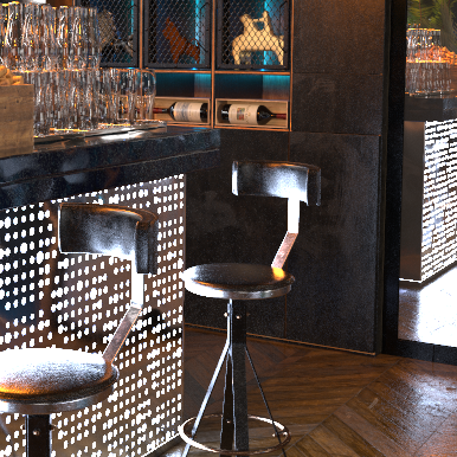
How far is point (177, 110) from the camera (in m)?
5.457
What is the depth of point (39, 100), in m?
3.146
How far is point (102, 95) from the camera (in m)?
3.489
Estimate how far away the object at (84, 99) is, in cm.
344.2
